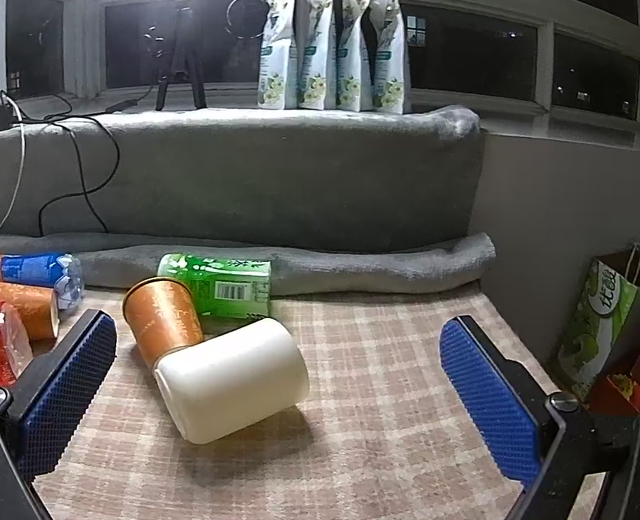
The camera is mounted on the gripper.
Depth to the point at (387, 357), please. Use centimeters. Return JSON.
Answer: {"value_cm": 37.1}
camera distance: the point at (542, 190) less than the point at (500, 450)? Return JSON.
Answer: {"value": false}
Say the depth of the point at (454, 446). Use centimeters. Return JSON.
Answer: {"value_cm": 26.8}
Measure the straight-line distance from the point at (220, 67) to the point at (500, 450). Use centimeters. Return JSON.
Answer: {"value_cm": 127.7}
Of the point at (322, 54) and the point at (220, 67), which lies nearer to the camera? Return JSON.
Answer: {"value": "point at (322, 54)"}
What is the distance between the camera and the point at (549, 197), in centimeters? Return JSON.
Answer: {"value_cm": 51.0}
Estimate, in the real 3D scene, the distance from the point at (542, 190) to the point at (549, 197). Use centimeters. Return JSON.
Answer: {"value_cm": 1.9}
